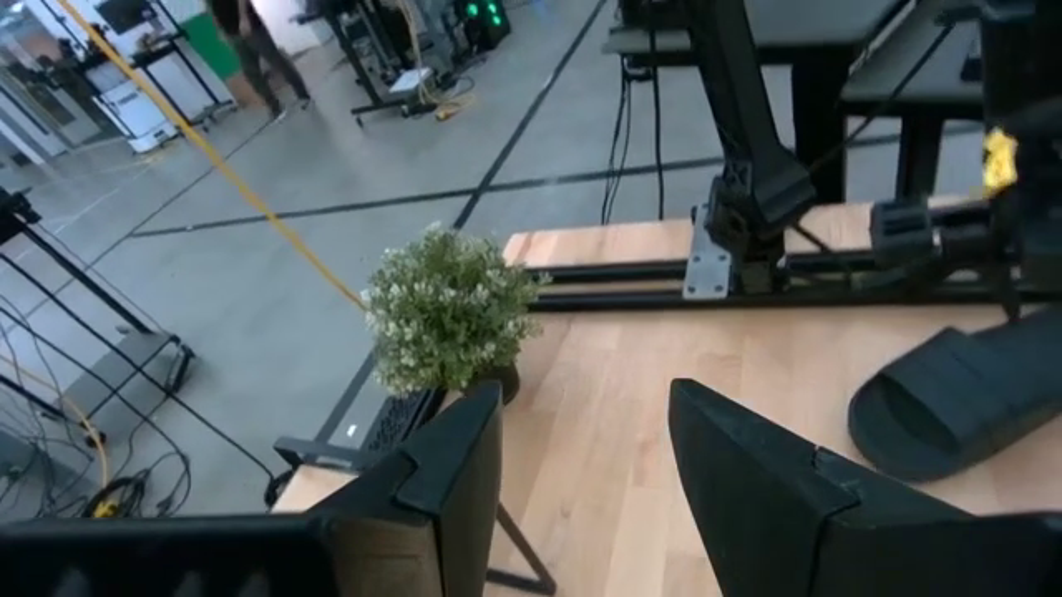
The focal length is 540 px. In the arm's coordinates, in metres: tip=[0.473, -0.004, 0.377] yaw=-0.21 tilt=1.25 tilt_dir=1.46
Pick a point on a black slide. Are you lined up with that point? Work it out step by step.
Black slide: pixel (968, 392)
Where the gripper would land, going straight down: below the picture
Offset right in the picture: about 0.243 m
Offset up in the picture: about 0.200 m
Picture right, in the arm's axes = (cos(yaw), sin(yaw)) = (cos(-0.21), sin(-0.21)) = (0.978, -0.208)
Picture up, in the arm's axes = (-sin(yaw), cos(yaw)) = (0.208, 0.978)
Move = offset right * picture right + offset up * picture up = 0.243 * (0.978, -0.208) + 0.200 * (0.208, 0.978) = (0.279, 0.145) m
Goal = tip + move = (0.473, -0.004) + (0.279, 0.145) = (0.752, 0.141) m
Distance to move = sqrt(0.279^2 + 0.145^2) = 0.314 m
Lined up (within 0.02 m)? 0.314 >= 0.02, so no
